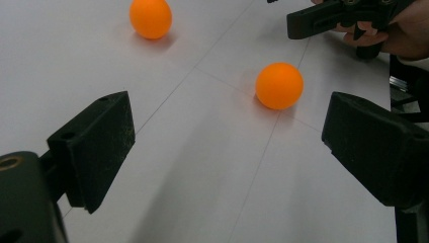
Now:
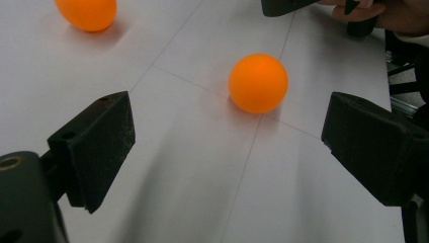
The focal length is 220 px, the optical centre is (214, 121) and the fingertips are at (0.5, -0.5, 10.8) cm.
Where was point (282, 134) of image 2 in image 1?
[296, 128]
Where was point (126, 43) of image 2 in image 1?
[175, 49]
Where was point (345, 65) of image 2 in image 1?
[353, 80]
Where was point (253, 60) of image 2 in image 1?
[277, 66]
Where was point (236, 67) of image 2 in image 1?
[262, 72]
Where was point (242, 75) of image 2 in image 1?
[266, 78]
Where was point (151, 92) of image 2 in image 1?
[192, 89]
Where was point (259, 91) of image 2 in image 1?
[280, 90]
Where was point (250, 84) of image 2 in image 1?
[273, 85]
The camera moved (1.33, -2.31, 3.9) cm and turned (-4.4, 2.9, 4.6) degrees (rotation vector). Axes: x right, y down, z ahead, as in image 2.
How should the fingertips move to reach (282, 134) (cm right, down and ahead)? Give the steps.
In image 1: (296, 128)
Lens distortion: small
Without the rotation = (296, 128) rotated by (4.4, -2.9, -4.6) degrees = (283, 105)
Disparity in y = 105 - 134 = -29 px
Pixels from centre = 105 - 121 = -16 px
Depth = (focal length * move down - pixels from centre * move ahead) / disparity = (220 * (-2.31) - (-16) * 3.9) / (-29) = (-508.2 - (-62.4)) / (-29) = -445.8 / (-29) = 15.4 cm
Right of the camera = (x - centre x) * depth / focal length = (282 - 214) * 15.4 / 220 = 4.8 cm
Down from the camera = (y - centre y) * depth / focal length = (134 - 121) * 15.4 / 220 = 0.9 cm
Offset = (right, down, depth) - fingertips = (4.8, 0.9, 15.4) - (0.5, -0.5, 10.8) = (4.3, 1.4, 4.6) cm
Would closing now pinch that exact spot? no
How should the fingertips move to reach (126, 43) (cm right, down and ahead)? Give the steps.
In image 1: (175, 49)
Lens distortion: small
Without the rotation = (175, 49) rotated by (4.4, -2.9, -4.6) degrees = (156, 33)
Disparity in x = 156 - 126 = 30 px
Pixels from centre = 156 - 214 = -58 px
Depth = (focal length * move right - pixels from centre * move ahead) / disparity = (220 * 1.33 - (-58) * 3.9) / 30 = (292.6 - (-226.2)) / 30 = 518.8 / 30 = 17.3 cm
Right of the camera = (x - centre x) * depth / focal length = (126 - 214) * 17.3 / 220 = -6.9 cm
Down from the camera = (y - centre y) * depth / focal length = (43 - 121) * 17.3 / 220 = -6.1 cm
Offset = (right, down, depth) - fingertips = (-6.9, -6.1, 17.3) - (0.5, -0.5, 10.8) = (-7.4, -5.6, 6.5) cm
Would closing now pinch that exact spot? no
